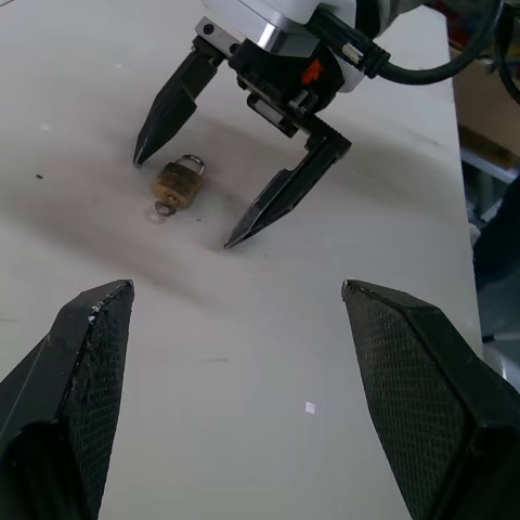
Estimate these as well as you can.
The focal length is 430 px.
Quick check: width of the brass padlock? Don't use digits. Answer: two centimetres
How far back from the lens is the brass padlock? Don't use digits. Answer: twenty-three centimetres
